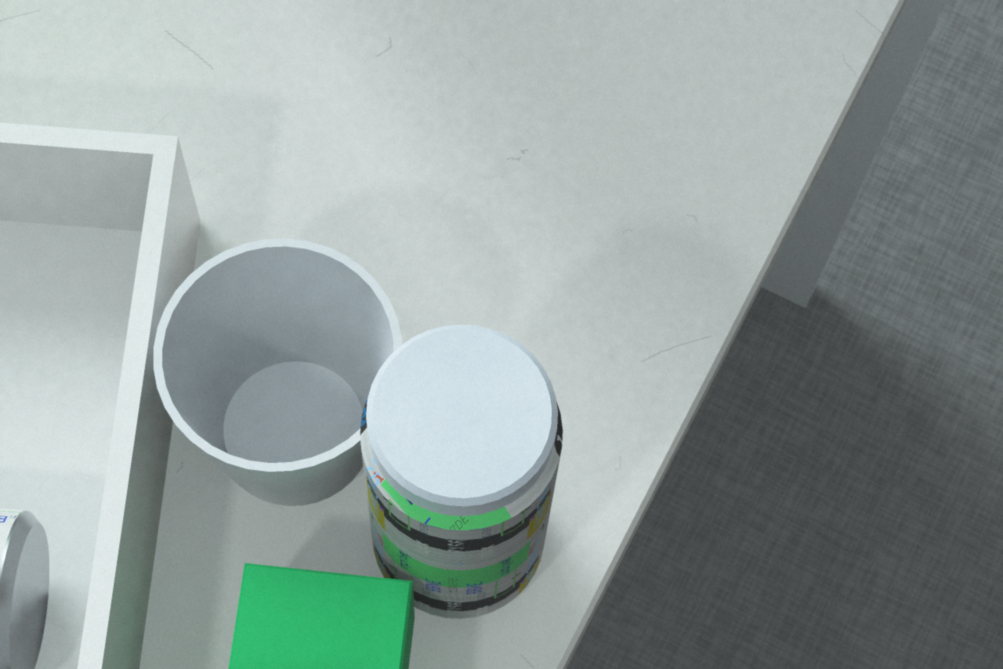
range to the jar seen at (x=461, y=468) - 62 centimetres
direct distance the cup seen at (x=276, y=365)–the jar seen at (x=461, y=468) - 18 centimetres
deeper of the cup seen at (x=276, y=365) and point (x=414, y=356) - The cup seen at (x=276, y=365)
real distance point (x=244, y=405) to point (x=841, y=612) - 79 centimetres
